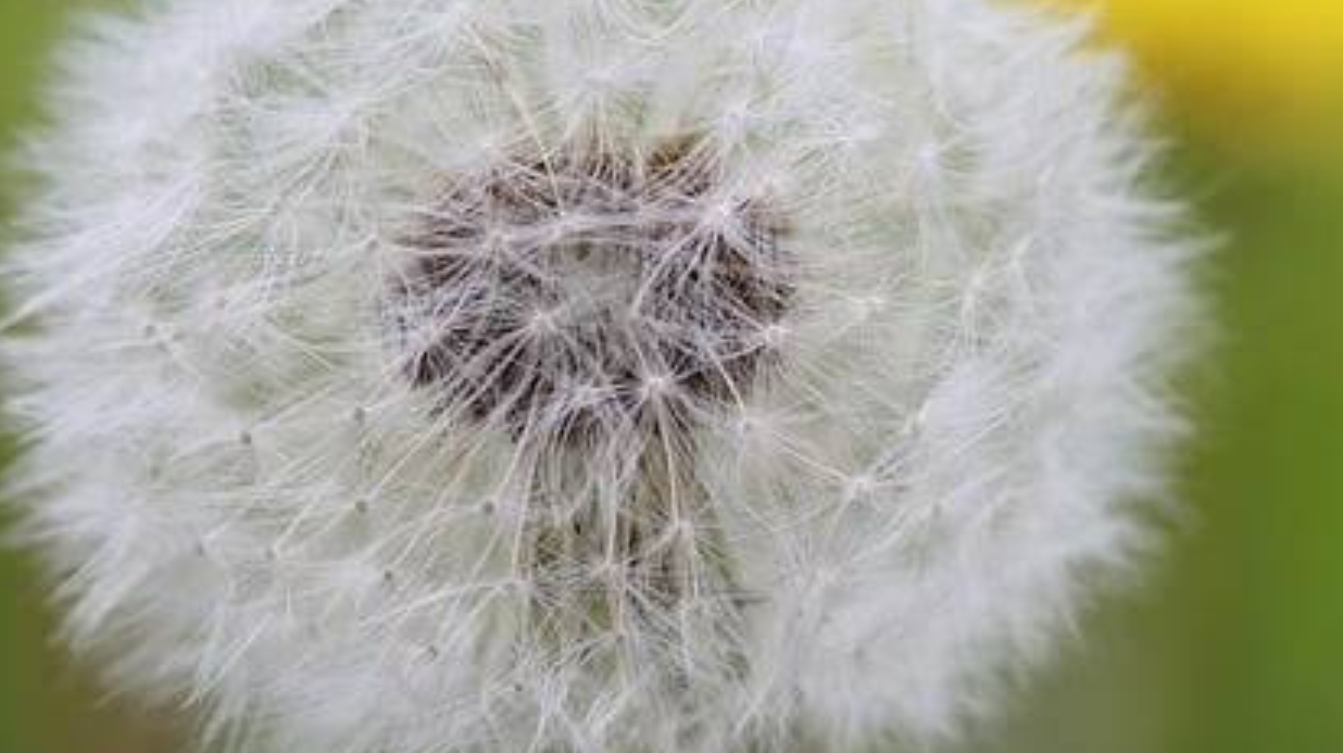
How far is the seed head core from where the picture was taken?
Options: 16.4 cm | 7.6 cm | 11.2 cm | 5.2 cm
16.4 cm
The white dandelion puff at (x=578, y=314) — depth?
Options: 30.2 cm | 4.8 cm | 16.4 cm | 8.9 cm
16.4 cm
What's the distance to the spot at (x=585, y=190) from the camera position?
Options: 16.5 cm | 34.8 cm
16.5 cm
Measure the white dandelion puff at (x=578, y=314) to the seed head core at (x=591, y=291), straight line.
0.1 cm
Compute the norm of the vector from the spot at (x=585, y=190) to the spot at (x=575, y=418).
0.8 cm
